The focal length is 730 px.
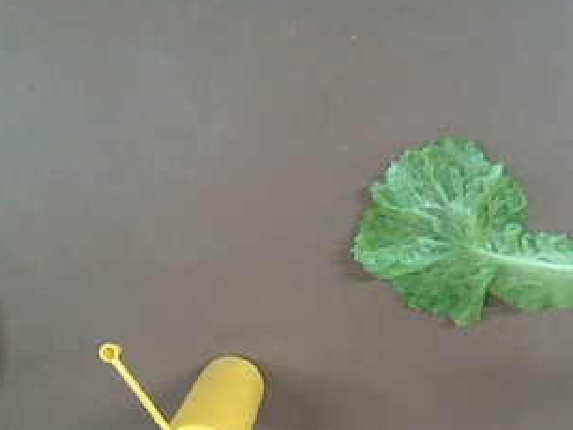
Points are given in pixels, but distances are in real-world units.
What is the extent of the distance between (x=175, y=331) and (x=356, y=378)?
0.14 m

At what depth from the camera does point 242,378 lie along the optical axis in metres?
0.48

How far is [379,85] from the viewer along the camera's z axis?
496mm

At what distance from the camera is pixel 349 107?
0.50 metres

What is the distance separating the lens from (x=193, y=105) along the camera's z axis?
50.7 cm

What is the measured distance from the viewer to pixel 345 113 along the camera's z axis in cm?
50.0

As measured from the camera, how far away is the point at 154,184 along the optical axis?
51.4 centimetres

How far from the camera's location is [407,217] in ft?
1.60

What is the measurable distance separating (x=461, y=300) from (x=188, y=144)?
0.711ft

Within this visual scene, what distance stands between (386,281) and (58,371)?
0.818 ft

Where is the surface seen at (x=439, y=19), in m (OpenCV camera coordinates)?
(0.102, -0.128, 0.490)

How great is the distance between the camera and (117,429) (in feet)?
1.75

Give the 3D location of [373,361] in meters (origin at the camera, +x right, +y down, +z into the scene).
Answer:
(0.063, 0.106, 0.513)

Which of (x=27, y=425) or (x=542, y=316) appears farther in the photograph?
(x=27, y=425)

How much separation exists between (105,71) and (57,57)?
3.4 centimetres

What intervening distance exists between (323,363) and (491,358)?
0.12 metres

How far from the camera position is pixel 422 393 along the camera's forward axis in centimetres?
51.2

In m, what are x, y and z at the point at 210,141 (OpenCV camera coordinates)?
(-0.051, -0.049, 0.509)

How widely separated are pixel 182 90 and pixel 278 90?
6.5 cm

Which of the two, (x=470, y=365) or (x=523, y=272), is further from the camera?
(x=470, y=365)

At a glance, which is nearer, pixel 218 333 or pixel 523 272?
pixel 523 272
